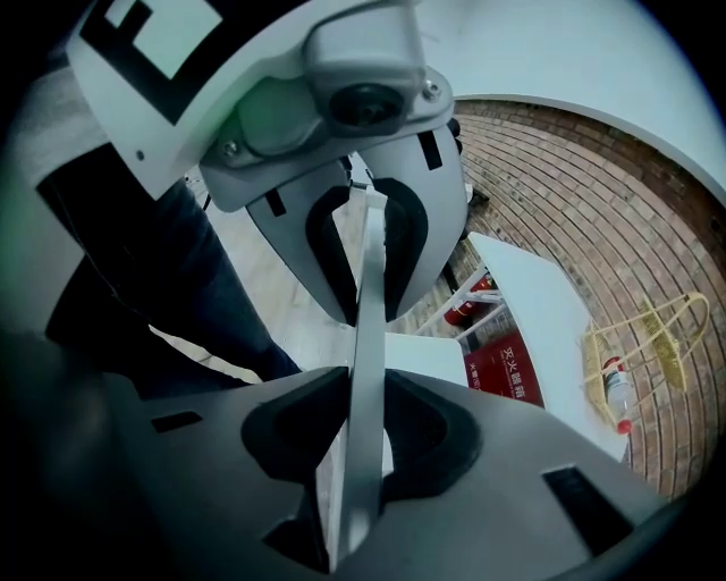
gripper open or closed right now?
It looks closed on a long, thin pale bar.
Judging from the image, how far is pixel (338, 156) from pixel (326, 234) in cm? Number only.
5.3
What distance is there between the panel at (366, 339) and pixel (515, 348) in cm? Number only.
82.5
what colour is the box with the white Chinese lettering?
It's red.
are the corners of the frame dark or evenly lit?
The corners are dark, with heavy black vignetting around the round fisheye view.
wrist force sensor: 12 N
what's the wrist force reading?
12 N
